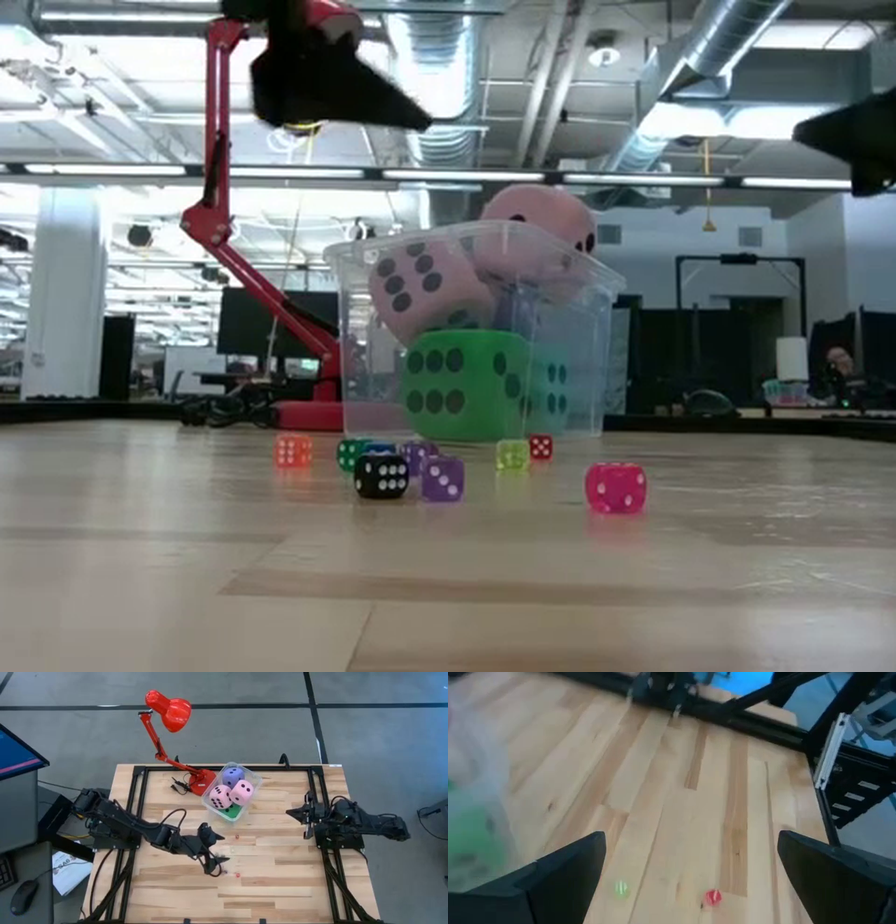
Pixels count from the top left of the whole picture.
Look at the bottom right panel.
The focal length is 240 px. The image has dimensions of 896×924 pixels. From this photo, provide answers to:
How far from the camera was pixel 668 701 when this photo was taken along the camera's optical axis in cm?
50.6

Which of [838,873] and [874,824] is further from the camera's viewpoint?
[874,824]

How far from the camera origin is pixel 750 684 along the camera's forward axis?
9.083 ft

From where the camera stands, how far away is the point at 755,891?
0.987ft

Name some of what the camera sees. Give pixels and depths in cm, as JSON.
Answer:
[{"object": "small green die", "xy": [620, 888], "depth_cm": 27.1}]

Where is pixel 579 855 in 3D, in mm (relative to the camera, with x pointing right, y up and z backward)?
(-32, -20, -81)

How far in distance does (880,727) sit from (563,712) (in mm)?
2079

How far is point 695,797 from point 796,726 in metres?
0.356

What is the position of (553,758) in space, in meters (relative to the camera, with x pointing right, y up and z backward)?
(-0.186, 0.063, -0.375)

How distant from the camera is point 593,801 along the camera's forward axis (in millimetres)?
338

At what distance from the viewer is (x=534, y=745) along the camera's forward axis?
383mm

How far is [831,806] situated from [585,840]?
2.255 feet

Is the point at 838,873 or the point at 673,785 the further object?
the point at 673,785

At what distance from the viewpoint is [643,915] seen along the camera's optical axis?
258 millimetres

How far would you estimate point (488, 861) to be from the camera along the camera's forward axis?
0.775 ft

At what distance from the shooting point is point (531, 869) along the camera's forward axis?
6.9 centimetres

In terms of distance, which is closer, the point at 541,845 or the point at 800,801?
the point at 541,845

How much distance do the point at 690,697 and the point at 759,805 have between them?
29.2 cm
